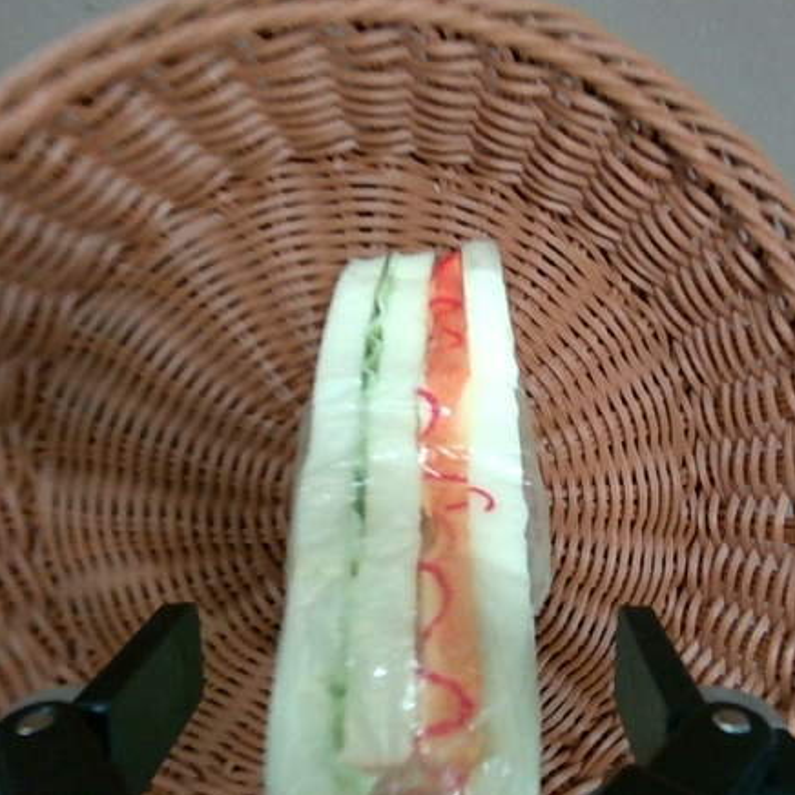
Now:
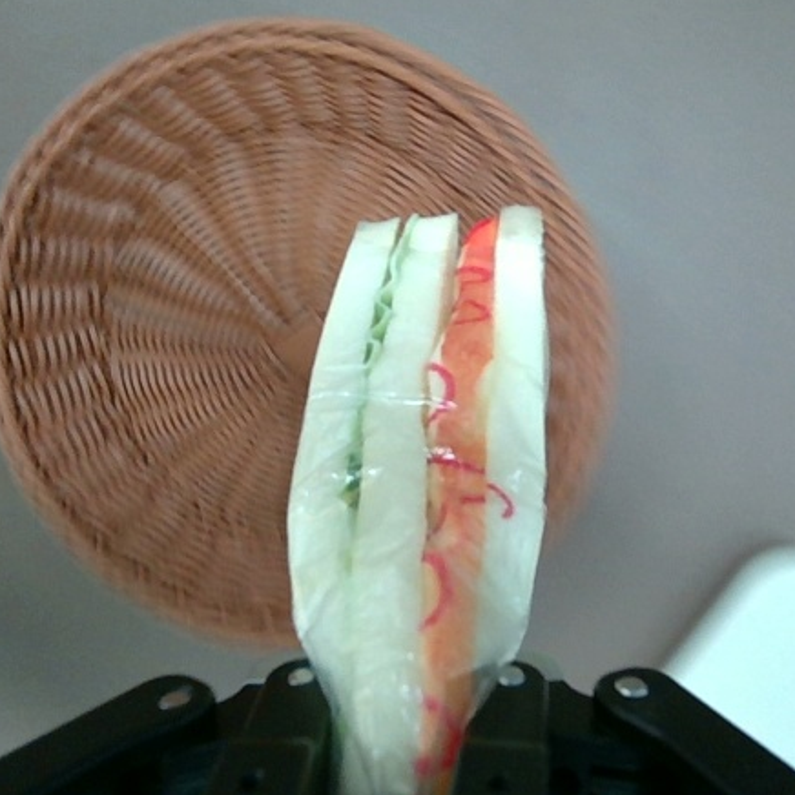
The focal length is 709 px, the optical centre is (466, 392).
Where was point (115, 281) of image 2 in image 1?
[68, 355]
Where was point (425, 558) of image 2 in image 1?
moved
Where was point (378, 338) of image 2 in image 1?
moved
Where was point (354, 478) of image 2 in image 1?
moved
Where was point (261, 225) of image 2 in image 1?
[325, 295]
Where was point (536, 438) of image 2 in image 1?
moved
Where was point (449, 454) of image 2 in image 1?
moved
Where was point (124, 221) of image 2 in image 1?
[101, 260]
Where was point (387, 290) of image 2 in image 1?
moved
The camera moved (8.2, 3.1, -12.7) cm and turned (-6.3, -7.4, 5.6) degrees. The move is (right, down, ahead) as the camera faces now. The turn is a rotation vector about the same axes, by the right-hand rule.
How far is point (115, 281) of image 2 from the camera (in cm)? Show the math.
In image 1: (68, 355)
Lens distortion: small
Without the rotation = (68, 355) rotated by (6.3, 7.4, -5.6) degrees = (173, 314)
Shift in x = 173 - 115 = 58 px
Pixels from centre = 173 - 466 = -293 px
Depth = (focal length * move right - pixels from centre * move ahead) / shift = (709 * 8.2 - (-293) * (-12.7)) / 58 = (5813.8 - 3721.1) / 58 = 2092.7 / 58 = 36.1 cm
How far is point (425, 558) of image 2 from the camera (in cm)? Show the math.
In image 1: it moved, so can't triangulate
Estimated depth: about 11.6 cm
